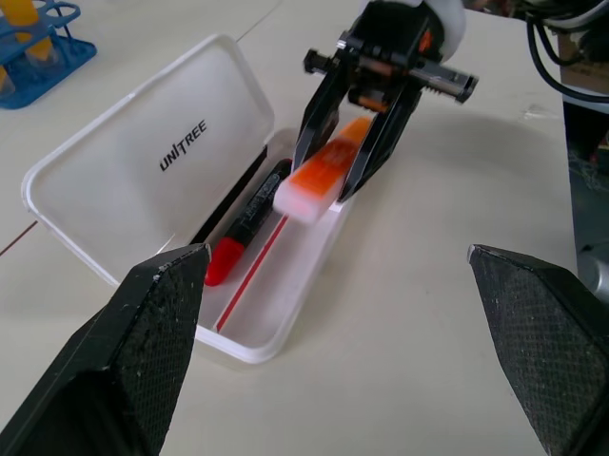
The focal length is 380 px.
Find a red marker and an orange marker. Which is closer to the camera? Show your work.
Red marker: at (231, 247), depth ≈ 25.4 cm
Orange marker: at (307, 194), depth ≈ 18.8 cm
Compare the depths: 18.8 < 25.4
Closer: orange marker
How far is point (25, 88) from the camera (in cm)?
36.8
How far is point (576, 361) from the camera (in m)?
0.062
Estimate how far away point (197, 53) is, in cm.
27.0
